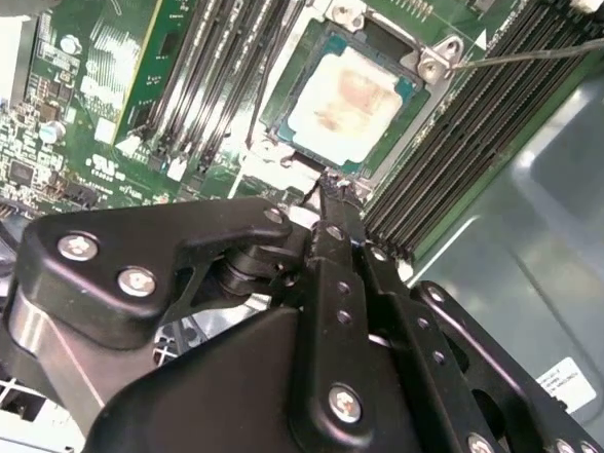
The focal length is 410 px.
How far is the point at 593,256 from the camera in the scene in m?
0.15

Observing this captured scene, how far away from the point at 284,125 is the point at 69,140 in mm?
109

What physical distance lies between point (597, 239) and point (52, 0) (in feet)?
0.72

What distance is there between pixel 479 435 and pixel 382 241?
16.4 cm

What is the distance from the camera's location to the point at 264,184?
219 mm

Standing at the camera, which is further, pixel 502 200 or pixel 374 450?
pixel 502 200

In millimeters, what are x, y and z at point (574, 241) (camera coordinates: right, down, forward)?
(109, 6, 161)

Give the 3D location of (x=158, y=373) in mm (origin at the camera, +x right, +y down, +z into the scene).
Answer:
(-21, 22, 60)

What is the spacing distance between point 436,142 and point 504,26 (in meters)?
0.06

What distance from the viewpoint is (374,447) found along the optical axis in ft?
0.21

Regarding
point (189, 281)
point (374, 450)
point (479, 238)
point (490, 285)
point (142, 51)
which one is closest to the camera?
point (374, 450)

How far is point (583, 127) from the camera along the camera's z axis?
0.18m

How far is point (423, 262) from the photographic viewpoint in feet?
0.80

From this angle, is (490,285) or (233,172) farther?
(233,172)

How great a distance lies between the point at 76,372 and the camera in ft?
0.21

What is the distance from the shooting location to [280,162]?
0.20 metres

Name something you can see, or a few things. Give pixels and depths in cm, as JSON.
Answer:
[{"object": "cpu", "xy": [342, 99], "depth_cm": 18.6}]

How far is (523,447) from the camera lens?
8.5 centimetres
